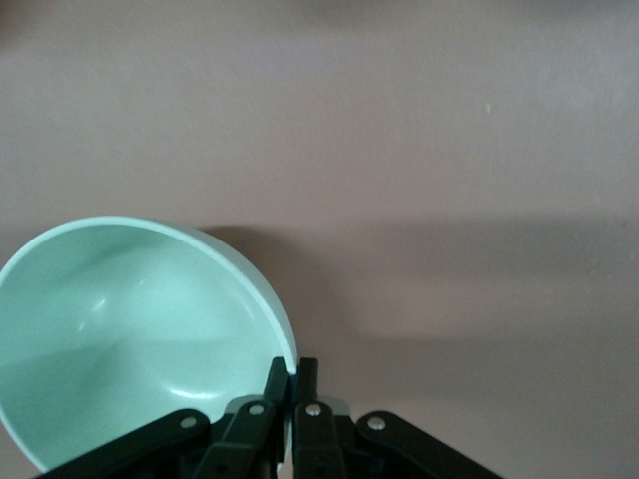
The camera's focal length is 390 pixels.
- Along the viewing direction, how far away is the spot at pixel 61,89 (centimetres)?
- Looks like 19.1 cm.
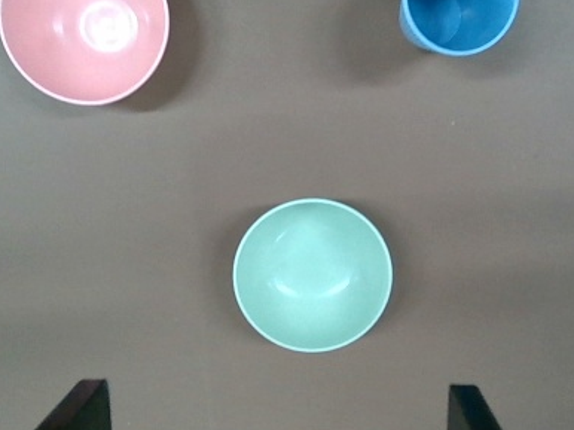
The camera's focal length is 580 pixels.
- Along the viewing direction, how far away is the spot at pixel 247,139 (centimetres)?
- Looks like 52.4 cm.
